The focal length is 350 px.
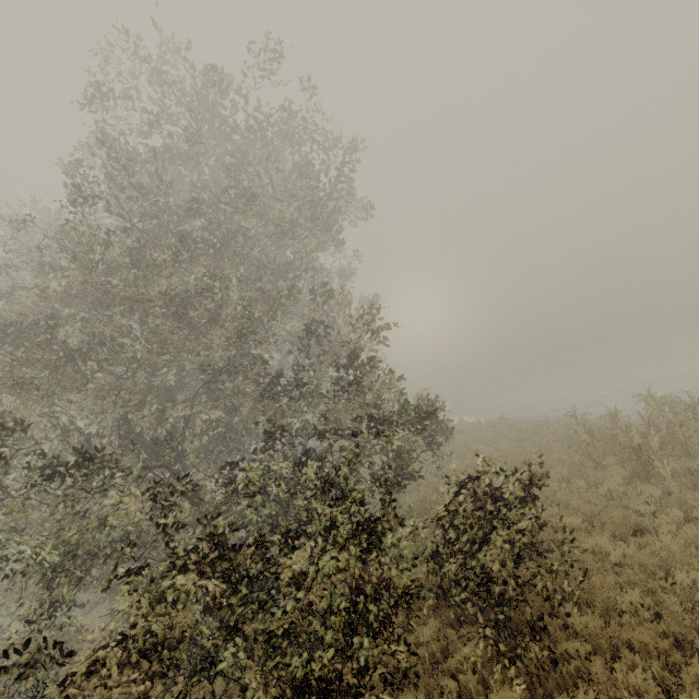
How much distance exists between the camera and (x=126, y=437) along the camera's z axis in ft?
26.3

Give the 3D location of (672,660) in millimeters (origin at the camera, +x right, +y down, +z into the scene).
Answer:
(4873, 4692, 5277)

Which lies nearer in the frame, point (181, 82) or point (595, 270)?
point (181, 82)

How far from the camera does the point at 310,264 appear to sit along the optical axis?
13797mm

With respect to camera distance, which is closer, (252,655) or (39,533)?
(252,655)

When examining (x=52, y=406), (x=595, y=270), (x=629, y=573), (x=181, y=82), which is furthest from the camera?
(x=595, y=270)

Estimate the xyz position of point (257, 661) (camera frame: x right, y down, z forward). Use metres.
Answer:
(-1.15, 3.88, 4.35)

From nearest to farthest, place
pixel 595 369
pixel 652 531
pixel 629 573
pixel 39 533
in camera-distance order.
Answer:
pixel 39 533 < pixel 629 573 < pixel 652 531 < pixel 595 369

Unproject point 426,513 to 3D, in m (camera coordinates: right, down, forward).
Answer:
(3.11, 6.63, 14.09)

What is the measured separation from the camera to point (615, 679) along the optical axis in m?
5.41

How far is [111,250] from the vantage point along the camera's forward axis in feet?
21.2

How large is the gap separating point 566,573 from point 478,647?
2.08 metres

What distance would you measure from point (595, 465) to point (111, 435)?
15.4 metres

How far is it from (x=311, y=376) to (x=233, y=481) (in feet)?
12.9

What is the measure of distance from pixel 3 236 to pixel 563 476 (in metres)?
23.8

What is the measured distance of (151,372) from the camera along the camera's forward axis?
877 cm

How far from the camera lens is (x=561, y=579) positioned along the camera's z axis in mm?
8086

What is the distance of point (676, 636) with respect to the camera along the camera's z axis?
5.65 meters

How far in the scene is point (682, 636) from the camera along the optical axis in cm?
559

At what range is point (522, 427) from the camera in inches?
816

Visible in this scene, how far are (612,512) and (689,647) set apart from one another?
358cm

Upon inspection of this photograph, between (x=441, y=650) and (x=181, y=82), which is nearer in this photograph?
(x=441, y=650)
